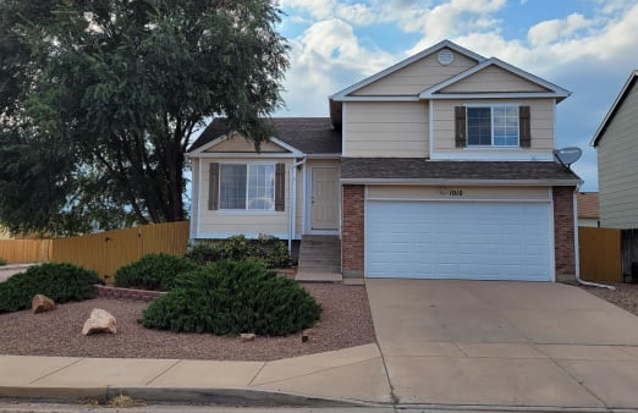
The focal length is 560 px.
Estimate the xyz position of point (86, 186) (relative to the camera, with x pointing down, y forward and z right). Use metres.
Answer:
(-0.69, 19.00, -8.03)

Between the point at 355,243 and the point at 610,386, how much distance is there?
8532mm

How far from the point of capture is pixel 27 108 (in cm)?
1568

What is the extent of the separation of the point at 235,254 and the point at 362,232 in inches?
158

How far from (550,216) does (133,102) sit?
37.4 ft

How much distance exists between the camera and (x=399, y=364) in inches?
292

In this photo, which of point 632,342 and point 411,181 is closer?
point 632,342

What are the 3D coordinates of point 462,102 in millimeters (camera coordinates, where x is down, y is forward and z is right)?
(-3005, 16074, 4121)

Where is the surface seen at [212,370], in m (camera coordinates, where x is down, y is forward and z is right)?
(2.06, 7.03, -1.34)

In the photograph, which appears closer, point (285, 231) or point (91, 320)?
point (91, 320)

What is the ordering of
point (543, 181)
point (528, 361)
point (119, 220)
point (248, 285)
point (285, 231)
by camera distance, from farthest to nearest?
1. point (119, 220)
2. point (285, 231)
3. point (543, 181)
4. point (248, 285)
5. point (528, 361)

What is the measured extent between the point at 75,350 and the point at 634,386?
742 centimetres

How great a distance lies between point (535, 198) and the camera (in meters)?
14.8

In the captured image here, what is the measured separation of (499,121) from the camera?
16.2m

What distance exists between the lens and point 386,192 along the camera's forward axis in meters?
15.0

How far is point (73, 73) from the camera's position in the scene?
47.8 feet

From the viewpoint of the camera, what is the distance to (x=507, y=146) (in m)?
16.0

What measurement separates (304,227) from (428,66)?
620 cm

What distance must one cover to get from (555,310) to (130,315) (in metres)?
8.02

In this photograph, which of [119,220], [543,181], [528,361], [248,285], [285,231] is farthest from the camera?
[119,220]

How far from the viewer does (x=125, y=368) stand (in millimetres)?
7141

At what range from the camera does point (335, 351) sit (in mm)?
8154

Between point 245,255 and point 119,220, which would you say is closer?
point 245,255
